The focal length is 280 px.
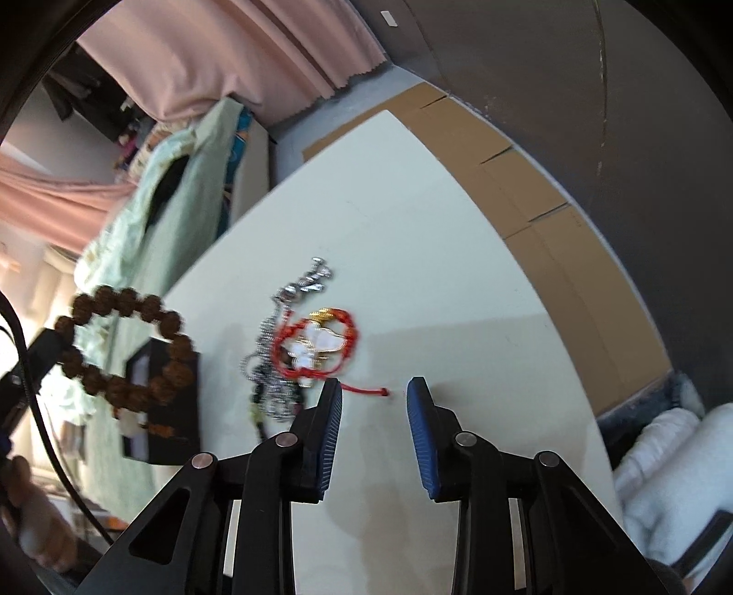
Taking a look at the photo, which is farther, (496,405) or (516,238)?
(516,238)

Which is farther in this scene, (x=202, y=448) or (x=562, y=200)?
(x=562, y=200)

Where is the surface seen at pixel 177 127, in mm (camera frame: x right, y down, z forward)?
(-1141, -1114, 1091)

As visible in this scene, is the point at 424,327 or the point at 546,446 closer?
the point at 546,446

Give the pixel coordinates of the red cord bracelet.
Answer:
(316, 343)

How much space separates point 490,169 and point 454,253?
2.247ft

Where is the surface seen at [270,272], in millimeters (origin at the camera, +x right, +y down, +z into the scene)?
(-83, -36, 224)

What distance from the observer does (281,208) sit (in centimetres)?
24.9

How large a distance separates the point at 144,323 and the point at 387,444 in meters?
0.492

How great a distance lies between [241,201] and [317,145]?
0.587 meters

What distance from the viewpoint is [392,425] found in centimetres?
13.4

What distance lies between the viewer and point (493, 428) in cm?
10.9

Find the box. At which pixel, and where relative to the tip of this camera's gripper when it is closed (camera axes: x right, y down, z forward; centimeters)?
(183, 412), offset (-17.2, 5.3, 7.7)

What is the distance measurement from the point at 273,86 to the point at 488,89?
1131 millimetres

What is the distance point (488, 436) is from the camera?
10.9 centimetres

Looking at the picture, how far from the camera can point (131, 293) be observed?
12.2cm

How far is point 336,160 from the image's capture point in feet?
0.756

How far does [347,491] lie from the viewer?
0.133 m

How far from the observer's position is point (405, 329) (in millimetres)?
147
